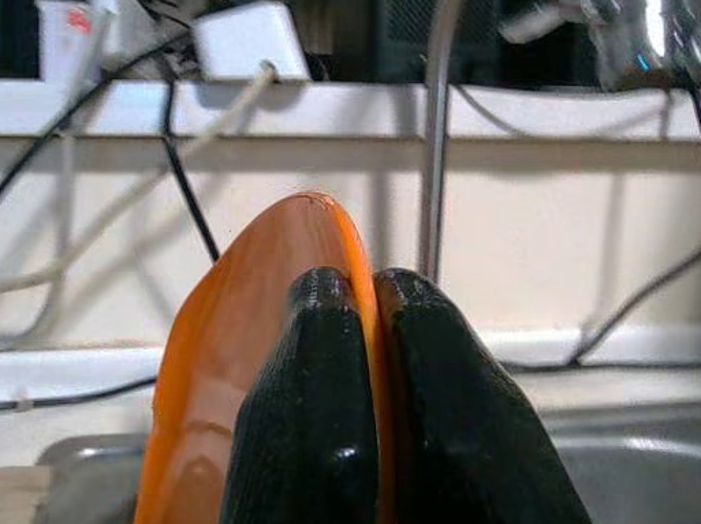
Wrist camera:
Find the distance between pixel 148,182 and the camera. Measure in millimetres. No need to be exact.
362
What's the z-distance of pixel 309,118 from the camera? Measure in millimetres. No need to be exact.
393
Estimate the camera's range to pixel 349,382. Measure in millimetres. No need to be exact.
64
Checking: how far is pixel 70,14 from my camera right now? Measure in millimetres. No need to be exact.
402
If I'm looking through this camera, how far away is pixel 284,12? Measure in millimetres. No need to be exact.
355
